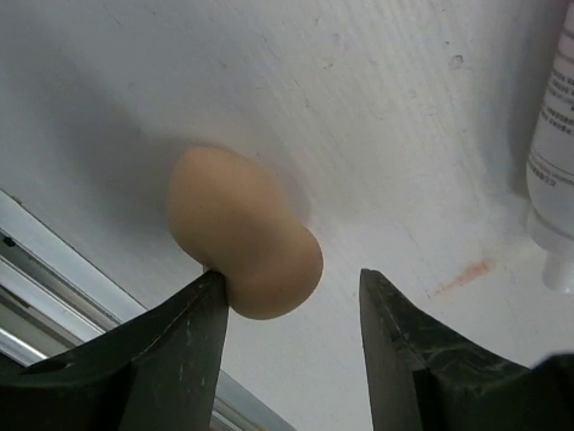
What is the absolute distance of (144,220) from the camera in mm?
155

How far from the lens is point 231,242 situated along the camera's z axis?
129 millimetres

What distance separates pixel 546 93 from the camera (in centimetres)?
13.5

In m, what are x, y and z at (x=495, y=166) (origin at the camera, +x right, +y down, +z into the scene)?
(0.072, -0.017, 0.162)

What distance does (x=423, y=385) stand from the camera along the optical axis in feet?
0.202

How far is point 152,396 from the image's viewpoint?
8.1 centimetres

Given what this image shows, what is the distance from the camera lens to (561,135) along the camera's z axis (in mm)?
129

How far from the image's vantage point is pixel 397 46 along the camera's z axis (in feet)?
0.447

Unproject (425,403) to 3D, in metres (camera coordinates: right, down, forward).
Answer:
(0.018, 0.024, 0.060)

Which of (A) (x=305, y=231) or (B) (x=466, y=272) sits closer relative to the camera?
(A) (x=305, y=231)

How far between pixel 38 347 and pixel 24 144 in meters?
0.088

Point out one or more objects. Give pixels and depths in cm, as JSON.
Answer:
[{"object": "metal rail", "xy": [3, 279], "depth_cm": 17.0}, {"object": "tan sponge", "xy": [243, 231], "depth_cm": 12.7}]

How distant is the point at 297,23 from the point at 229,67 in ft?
0.072

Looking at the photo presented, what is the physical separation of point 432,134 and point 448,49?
0.027m

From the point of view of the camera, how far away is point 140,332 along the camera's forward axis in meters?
0.092

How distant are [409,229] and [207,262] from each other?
0.247 feet

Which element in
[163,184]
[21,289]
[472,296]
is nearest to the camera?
[163,184]

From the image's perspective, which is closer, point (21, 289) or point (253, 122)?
point (253, 122)
